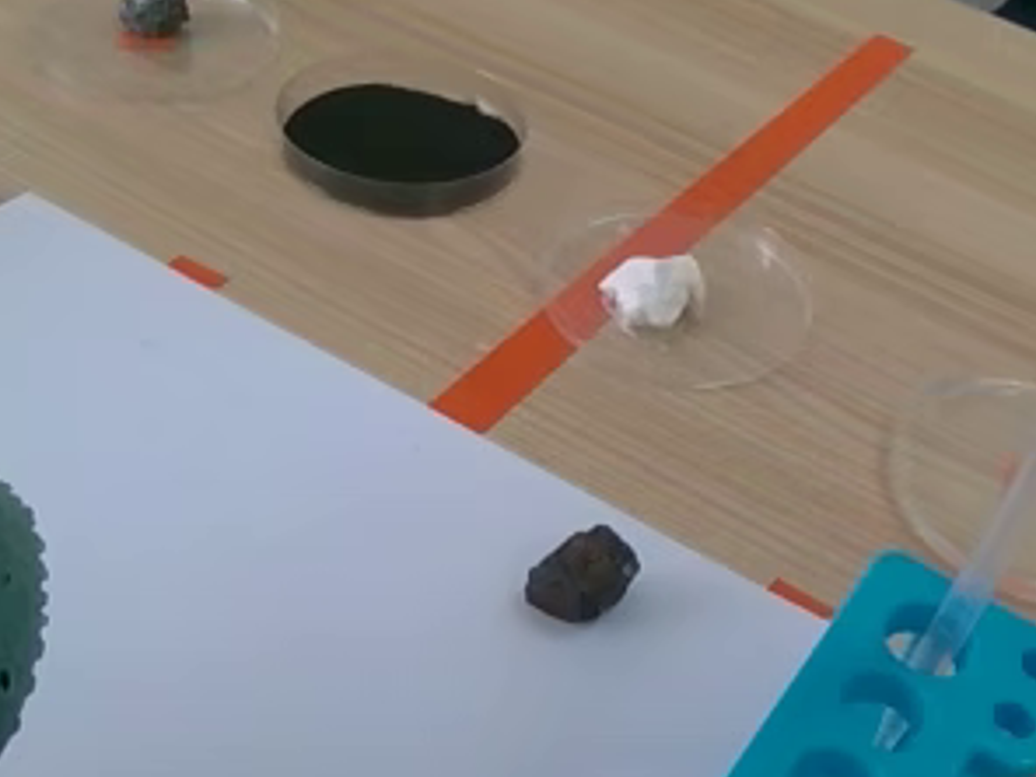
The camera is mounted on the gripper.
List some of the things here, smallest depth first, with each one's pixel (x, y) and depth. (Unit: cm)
dark rock: [593, 572], 35.3 cm
white eraser: [642, 295], 44.4 cm
clear petri dish: [754, 313], 46.8 cm
black powder dish: [379, 138], 49.6 cm

